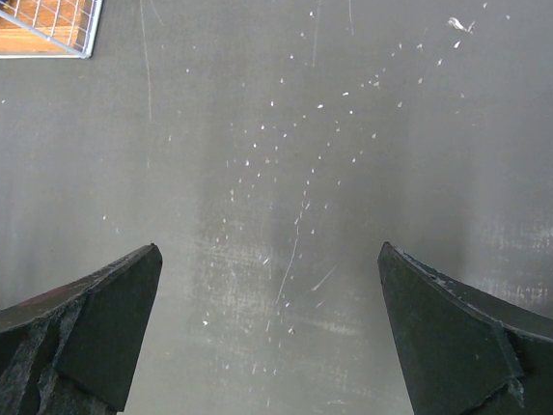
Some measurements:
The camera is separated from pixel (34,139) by 31.5 cm.
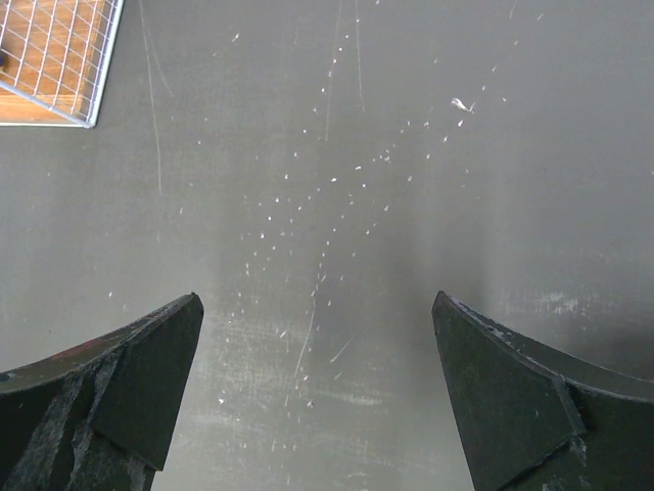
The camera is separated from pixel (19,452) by 6.0 cm.
